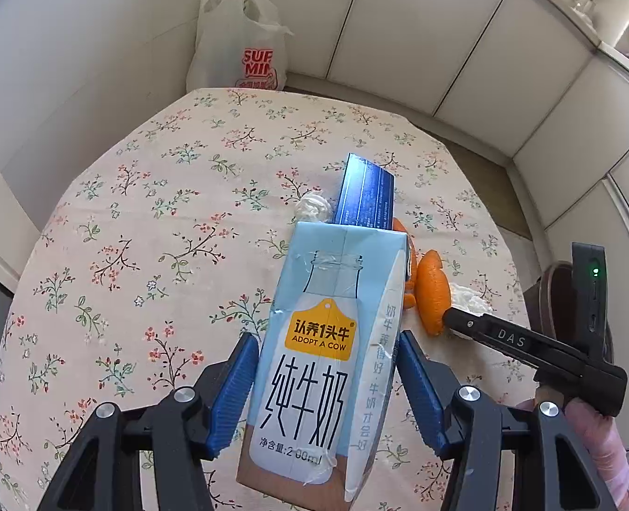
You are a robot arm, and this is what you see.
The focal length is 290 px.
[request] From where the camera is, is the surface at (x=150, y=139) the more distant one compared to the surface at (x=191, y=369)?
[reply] Yes.
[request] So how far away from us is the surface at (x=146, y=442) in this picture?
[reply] Roughly 5.9 centimeters.
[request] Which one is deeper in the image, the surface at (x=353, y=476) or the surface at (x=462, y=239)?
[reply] The surface at (x=462, y=239).
